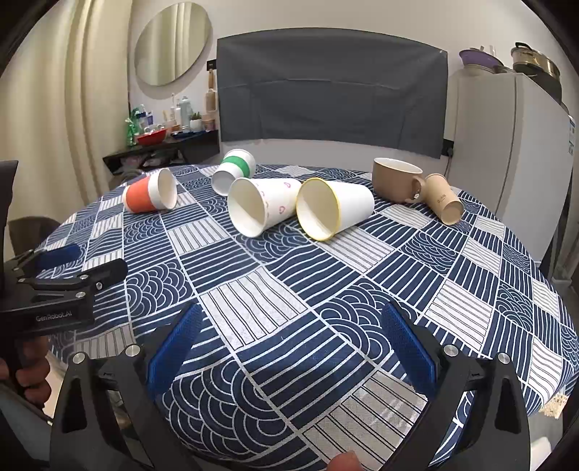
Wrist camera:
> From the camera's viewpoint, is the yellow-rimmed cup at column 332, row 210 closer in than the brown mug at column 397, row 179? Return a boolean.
True
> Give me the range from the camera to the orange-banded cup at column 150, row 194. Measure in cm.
31.4
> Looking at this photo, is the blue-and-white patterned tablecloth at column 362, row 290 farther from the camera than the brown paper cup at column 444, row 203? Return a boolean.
False
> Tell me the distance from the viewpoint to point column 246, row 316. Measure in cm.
17.8
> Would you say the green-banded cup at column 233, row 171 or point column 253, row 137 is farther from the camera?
point column 253, row 137
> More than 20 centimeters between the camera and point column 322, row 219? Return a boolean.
True
